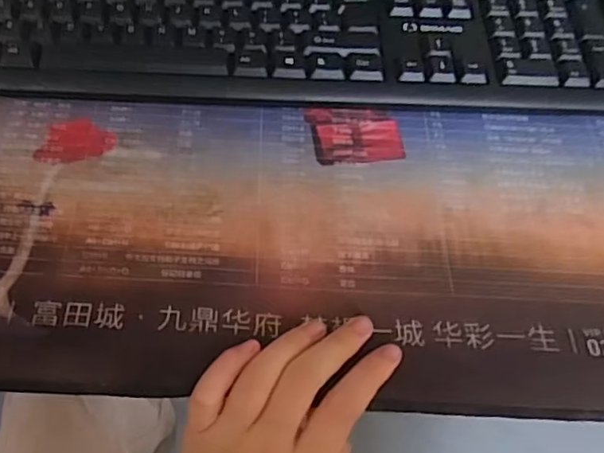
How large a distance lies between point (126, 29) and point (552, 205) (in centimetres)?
27.5

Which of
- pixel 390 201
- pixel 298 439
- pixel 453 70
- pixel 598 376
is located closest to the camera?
pixel 298 439

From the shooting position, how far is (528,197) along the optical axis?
360 mm

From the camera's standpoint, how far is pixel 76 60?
356 mm

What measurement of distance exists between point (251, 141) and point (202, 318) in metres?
0.120

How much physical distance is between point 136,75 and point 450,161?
196 mm

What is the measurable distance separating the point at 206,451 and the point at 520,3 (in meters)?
0.348

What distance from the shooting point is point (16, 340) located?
0.887 ft

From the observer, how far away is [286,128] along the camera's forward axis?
0.368m

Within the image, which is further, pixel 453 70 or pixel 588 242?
pixel 453 70

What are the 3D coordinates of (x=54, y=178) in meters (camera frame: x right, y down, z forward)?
(-0.142, -0.027, 0.326)

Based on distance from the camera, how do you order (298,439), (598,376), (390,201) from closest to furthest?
(298,439) < (598,376) < (390,201)

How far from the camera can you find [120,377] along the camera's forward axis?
0.884ft

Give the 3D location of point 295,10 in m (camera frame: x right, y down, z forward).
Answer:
(-0.006, -0.140, 0.399)

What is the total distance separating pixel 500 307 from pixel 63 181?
0.809 feet

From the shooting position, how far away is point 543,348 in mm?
309

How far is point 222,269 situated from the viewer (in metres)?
0.308

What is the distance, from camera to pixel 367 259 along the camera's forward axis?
0.324 meters

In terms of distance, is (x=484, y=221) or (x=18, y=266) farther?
(x=484, y=221)

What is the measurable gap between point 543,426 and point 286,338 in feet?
2.682

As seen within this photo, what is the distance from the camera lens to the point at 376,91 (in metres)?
0.380

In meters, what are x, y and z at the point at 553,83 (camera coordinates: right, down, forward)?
(0.151, -0.086, 0.392)

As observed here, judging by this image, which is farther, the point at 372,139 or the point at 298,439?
the point at 372,139
